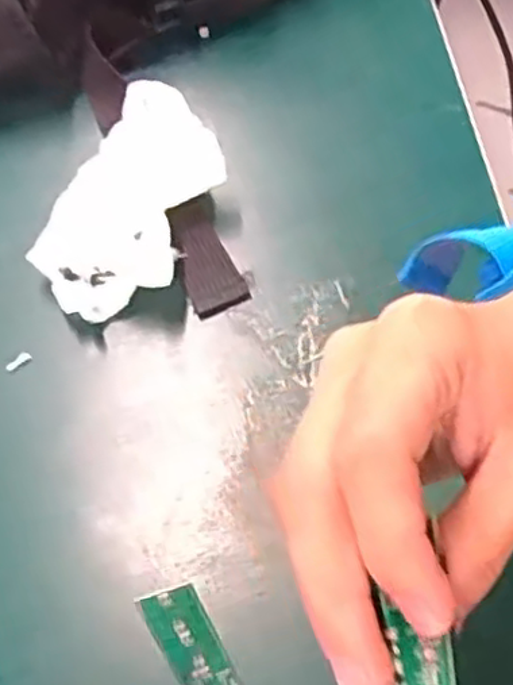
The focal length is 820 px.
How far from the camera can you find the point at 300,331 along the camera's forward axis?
359mm

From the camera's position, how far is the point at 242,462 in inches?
12.74

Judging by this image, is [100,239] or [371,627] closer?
[371,627]

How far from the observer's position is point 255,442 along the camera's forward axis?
329mm

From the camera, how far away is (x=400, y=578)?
174 millimetres

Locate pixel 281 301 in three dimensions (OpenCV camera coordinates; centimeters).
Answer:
(1.1, -1.8, 36.8)

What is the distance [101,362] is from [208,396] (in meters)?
0.052

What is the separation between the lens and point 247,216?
0.411 m

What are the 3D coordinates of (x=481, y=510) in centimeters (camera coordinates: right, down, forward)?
(5.5, 4.1, 19.6)

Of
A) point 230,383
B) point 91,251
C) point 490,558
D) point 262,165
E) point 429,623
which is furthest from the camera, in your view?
point 262,165

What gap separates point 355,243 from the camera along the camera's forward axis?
38.9 cm

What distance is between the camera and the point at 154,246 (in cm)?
38.0

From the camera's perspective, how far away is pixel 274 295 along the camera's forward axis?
371mm

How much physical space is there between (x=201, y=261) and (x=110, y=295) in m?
0.044

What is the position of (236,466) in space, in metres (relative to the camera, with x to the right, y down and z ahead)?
(-0.008, 0.049, 0.323)

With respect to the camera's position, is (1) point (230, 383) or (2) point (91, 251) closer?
(1) point (230, 383)

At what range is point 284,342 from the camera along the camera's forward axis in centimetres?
35.6

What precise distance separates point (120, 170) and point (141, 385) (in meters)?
0.108

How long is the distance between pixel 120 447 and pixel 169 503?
0.031m

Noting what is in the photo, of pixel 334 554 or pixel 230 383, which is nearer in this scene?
pixel 334 554

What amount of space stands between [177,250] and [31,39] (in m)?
0.159

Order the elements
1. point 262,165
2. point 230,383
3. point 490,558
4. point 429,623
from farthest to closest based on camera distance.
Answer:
point 262,165, point 230,383, point 490,558, point 429,623

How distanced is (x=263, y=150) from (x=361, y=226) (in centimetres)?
7.5
